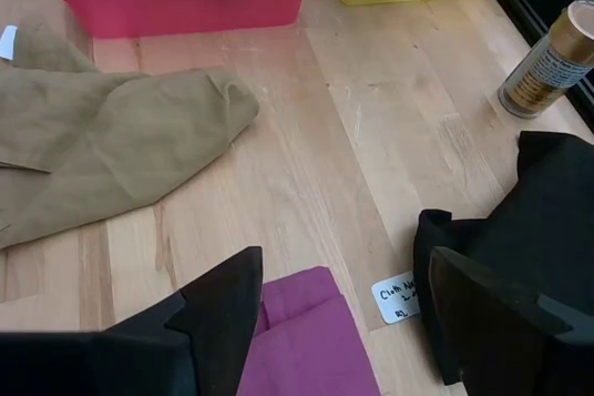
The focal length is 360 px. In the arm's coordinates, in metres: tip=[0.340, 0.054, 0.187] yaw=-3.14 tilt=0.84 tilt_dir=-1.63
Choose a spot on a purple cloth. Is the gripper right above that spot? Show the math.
Purple cloth: pixel (306, 361)
Going straight down, the gripper lands at: (311, 330)
Gap right in the image ≈ -0.003 m
Gap up in the image ≈ -0.020 m
Image right, in the arm's axes = (cos(yaw), sin(yaw)) = (cos(-3.14), sin(-3.14)) = (-1.000, -0.002)
Image up, in the arm's axes = (-sin(yaw), cos(yaw)) = (0.002, -1.000)
Move = gap right × image right + gap up × image up = -0.003 × (-1.000, -0.002) + (-0.020) × (0.002, -1.000) = (0.003, 0.020) m
Goal = tip + move = (0.340, 0.054) + (0.003, 0.020) = (0.343, 0.074) m
Length of the move = √(0.003² + 0.020²) = 0.02022 m
Lined up (within 0.02 m)? 0.02022 ≥ 0.02, so no
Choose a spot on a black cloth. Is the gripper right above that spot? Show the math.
Black cloth: pixel (562, 240)
Going straight down, the gripper lands at: (311, 330)
Gap right in the image ≈ 0.220 m
Gap up in the image ≈ 0.079 m
Image right, in the arm's axes = (cos(yaw), sin(yaw)) = (cos(-3.14), sin(-3.14)) = (-1.000, -0.002)
Image up, in the arm's axes = (-sin(yaw), cos(yaw)) = (0.002, -1.000)
Move = gap right × image right + gap up × image up = 0.220 × (-1.000, -0.002) + 0.079 × (0.002, -1.000) = (-0.220, -0.079) m
Goal = tip + move = (0.340, 0.054) + (-0.220, -0.079) = (0.120, -0.025) m
Length of the move = √((-0.220)² + (-0.079)²) = 0.234 m
Lined up (within 0.02 m)? 0.234 ≥ 0.02, so no
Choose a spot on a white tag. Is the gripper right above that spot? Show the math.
White tag: pixel (395, 290)
Going straight down, the gripper lands at: (311, 330)
Gap right in the image ≈ 0.075 m
Gap up in the image ≈ 0.039 m
Image right, in the arm's axes = (cos(yaw), sin(yaw)) = (cos(-3.14), sin(-3.14)) = (-1.000, -0.002)
Image up, in the arm's axes = (-sin(yaw), cos(yaw)) = (0.002, -1.000)
Move = gap right × image right + gap up × image up = 0.075 × (-1.000, -0.002) + 0.039 × (0.002, -1.000) = (-0.075, -0.039) m
Goal = tip + move = (0.340, 0.054) + (-0.075, -0.039) = (0.265, 0.015) m
Length of the move = √((-0.075)² + (-0.039)²) = 0.085 m
Lined up (within 0.02 m)? 0.085 ≥ 0.02, so no
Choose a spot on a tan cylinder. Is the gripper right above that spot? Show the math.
Tan cylinder: pixel (587, 31)
Going straight down, the gripper lands at: (311, 330)
Gap right in the image ≈ 0.256 m
Gap up in the image ≈ 0.263 m
Image right, in the arm's axes = (cos(yaw), sin(yaw)) = (cos(-3.14), sin(-3.14)) = (-1.000, -0.002)
Image up, in the arm's axes = (-sin(yaw), cos(yaw)) = (0.002, -1.000)
Move = gap right × image right + gap up × image up = 0.256 × (-1.000, -0.002) + 0.263 × (0.002, -1.000) = (-0.255, -0.264) m
Goal = tip + move = (0.340, 0.054) + (-0.255, -0.264) = (0.085, -0.210) m
Length of the move = √((-0.255)² + (-0.264)²) = 0.367 m
Lined up (within 0.02 m)? 0.367 ≥ 0.02, so no
